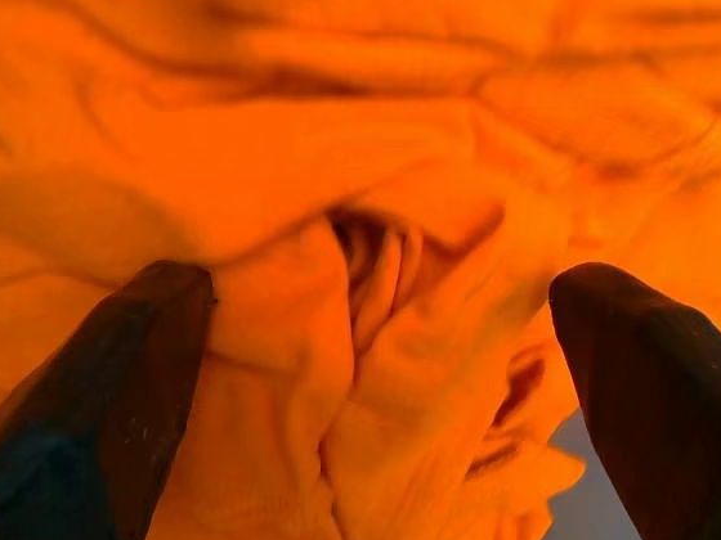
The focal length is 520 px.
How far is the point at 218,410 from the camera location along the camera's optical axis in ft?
0.324

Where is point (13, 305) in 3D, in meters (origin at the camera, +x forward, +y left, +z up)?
(0.095, 0.065, -0.007)

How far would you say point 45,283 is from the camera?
0.310 ft

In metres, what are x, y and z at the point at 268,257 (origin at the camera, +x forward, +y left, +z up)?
(0.091, 0.016, 0.002)

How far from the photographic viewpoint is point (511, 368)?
0.378 feet

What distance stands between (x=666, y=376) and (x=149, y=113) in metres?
0.086

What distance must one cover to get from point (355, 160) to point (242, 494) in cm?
6.7

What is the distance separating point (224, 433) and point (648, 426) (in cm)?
7.1

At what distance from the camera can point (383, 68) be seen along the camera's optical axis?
0.271 ft

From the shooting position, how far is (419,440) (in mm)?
101

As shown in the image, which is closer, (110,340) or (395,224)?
(110,340)

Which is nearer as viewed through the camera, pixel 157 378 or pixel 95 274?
pixel 157 378

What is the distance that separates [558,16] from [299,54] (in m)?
0.043

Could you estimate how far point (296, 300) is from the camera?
9.2 cm

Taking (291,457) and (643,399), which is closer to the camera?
(643,399)

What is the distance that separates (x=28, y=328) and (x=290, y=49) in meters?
0.070

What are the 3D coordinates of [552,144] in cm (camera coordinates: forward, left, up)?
(9.6, -3.5, 2.3)

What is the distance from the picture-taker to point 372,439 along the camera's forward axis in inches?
3.97

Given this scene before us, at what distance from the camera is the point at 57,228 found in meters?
0.088

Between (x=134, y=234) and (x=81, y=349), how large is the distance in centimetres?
2.9

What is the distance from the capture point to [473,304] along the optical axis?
3.77 inches
